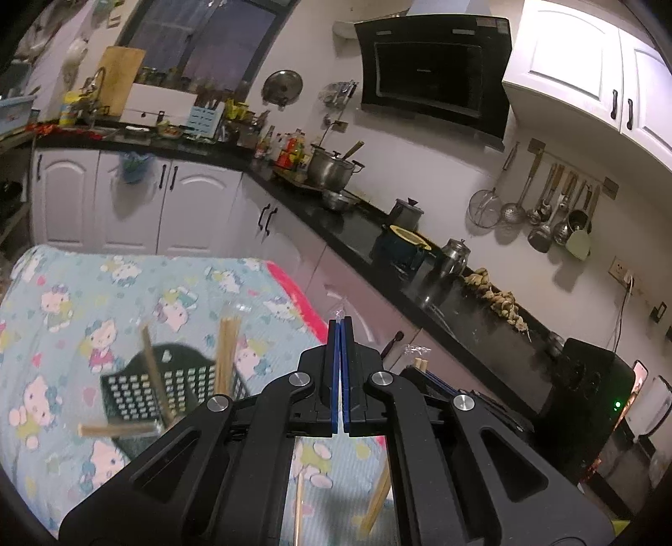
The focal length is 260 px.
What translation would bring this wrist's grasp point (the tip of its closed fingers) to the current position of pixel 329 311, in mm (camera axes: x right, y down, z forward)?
(-19, 98, 649)

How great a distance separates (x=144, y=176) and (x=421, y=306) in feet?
4.250

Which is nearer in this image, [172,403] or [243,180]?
[172,403]

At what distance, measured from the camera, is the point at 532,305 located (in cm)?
78.5

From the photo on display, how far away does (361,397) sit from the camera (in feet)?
0.230

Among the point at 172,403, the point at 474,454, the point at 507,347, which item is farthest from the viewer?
the point at 507,347

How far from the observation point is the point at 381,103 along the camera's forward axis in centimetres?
120.4

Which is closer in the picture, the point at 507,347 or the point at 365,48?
the point at 507,347

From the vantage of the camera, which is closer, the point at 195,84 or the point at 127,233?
the point at 127,233

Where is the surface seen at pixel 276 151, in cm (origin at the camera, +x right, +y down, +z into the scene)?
(-40.8, -80.2, 163.5)

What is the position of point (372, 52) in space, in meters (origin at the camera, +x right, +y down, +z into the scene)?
(0.202, -1.182, 1.045)

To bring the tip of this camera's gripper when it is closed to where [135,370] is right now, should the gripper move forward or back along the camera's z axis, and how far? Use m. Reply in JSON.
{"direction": "forward", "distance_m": 0.070}

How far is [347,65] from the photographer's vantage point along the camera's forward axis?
1533mm

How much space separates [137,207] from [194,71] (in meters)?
1.058

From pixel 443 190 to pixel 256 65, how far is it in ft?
5.206

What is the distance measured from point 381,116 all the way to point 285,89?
2.565 feet

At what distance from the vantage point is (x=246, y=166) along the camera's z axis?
126.3 cm

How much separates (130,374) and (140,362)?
25 mm

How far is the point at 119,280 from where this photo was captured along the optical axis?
1.386 ft

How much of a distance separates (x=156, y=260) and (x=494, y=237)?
116.5 centimetres

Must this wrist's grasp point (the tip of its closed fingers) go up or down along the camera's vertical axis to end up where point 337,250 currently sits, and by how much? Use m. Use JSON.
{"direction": "up", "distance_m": 0.084}

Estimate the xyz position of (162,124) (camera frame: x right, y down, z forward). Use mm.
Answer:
(-1061, -877, 1140)

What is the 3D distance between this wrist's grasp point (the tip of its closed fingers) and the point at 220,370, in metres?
0.216

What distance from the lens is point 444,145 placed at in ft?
3.470

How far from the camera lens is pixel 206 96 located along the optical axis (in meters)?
1.312

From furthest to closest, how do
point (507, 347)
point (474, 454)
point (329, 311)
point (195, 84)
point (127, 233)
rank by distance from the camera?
point (195, 84) > point (127, 233) > point (329, 311) > point (507, 347) > point (474, 454)

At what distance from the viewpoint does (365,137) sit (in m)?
1.421
